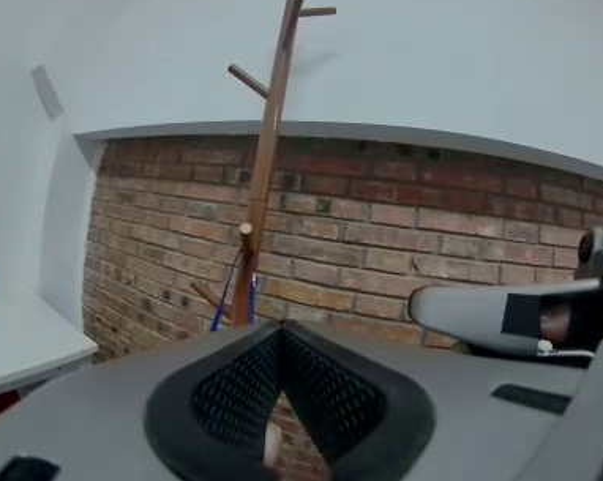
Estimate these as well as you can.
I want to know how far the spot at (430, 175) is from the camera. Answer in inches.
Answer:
22.1 inches
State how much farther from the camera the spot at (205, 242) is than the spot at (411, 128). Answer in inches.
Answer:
9.7 inches
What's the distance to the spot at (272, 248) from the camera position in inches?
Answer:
25.3 inches
